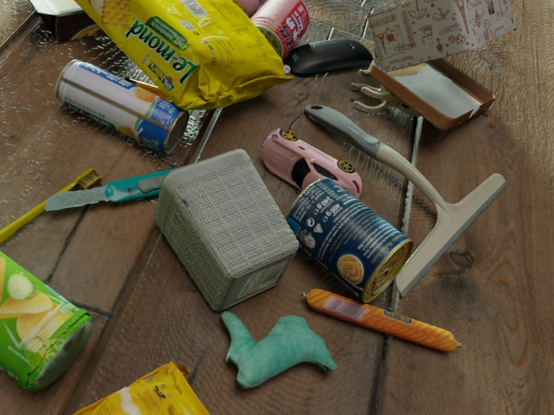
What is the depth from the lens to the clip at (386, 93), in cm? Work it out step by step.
Edge pixels: (360, 69), (414, 116)
Actual size parallel to the image plane ~ 9.5 cm
Size in pixels = sqrt((414 - 360)**2 + (116 - 69)**2) = 72 px
Focal length ~ 630 px
Distance = focal length * actual size / size in pixels = 630 * 9.5 / 72 = 83.1 cm
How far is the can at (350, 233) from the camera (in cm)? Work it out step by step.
Edge pixels: (295, 199), (395, 277)
Actual size parallel to the image plane ~ 12.5 cm
Size in pixels = sqrt((395 - 295)**2 + (277 - 199)**2) = 127 px
Distance = focal length * actual size / size in pixels = 630 * 12.5 / 127 = 62.0 cm
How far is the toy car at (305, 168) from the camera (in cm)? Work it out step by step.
Edge pixels: (262, 143), (360, 196)
Actual size parallel to the image plane ~ 12.2 cm
Size in pixels = sqrt((360 - 262)**2 + (196 - 143)**2) = 111 px
Distance = focal length * actual size / size in pixels = 630 * 12.2 / 111 = 69.2 cm
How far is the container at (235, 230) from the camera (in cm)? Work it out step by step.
Edge pixels: (187, 165), (261, 292)
Actual size parallel to the image plane ~ 13.8 cm
Size in pixels = sqrt((261 - 187)**2 + (292 - 165)**2) = 147 px
Distance = focal length * actual size / size in pixels = 630 * 13.8 / 147 = 59.1 cm
